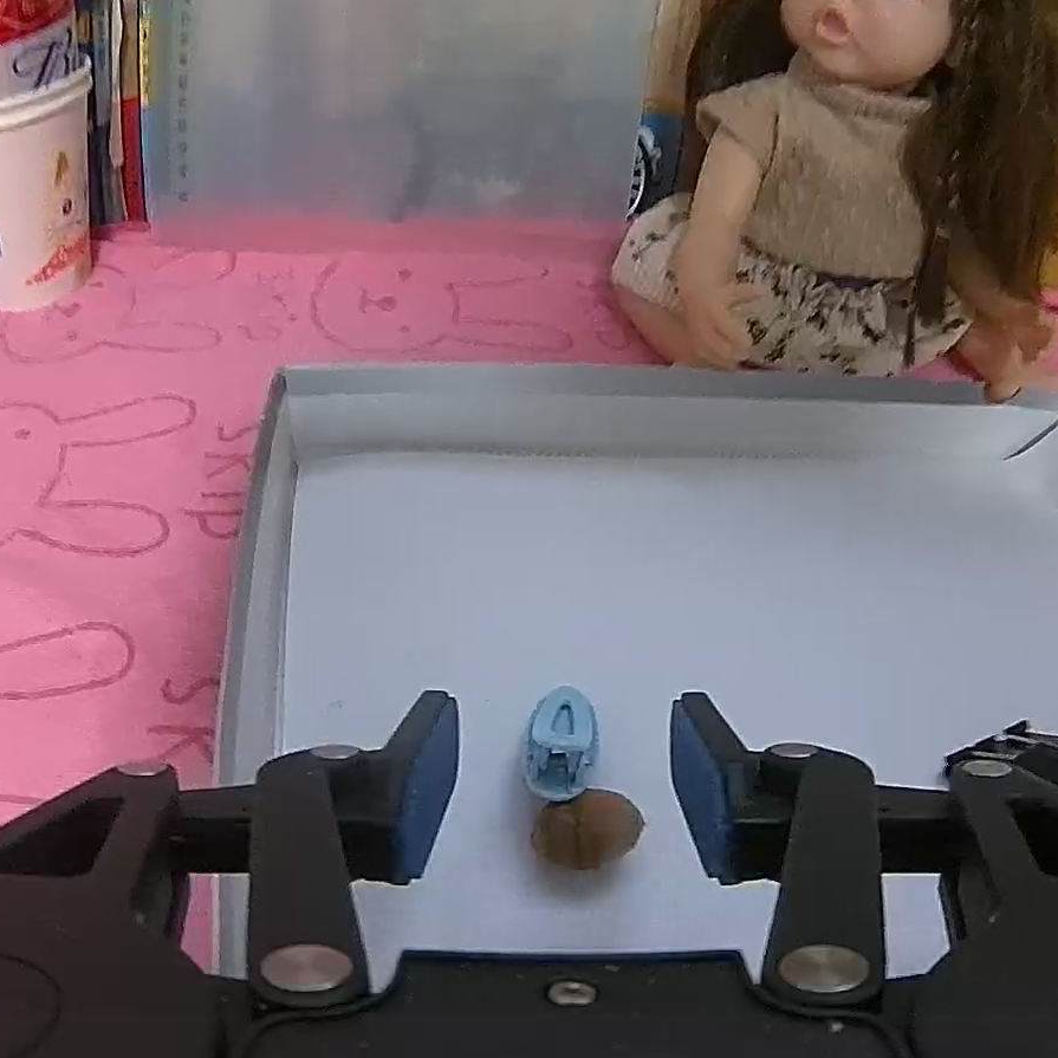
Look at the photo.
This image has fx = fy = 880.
Looking at the picture, would you say the tray at pixel (886, 572) is left or right of the small blue clip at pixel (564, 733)?
(A) right
(B) left
A
With fingers that open to 3 cm, is the small blue clip narrow enough for the gripper to close around it?
(A) Yes
(B) No
A
To drag the tray at pixel (886, 572) across to the small blue clip, does it go up or down in the image?
(A) up
(B) down
B
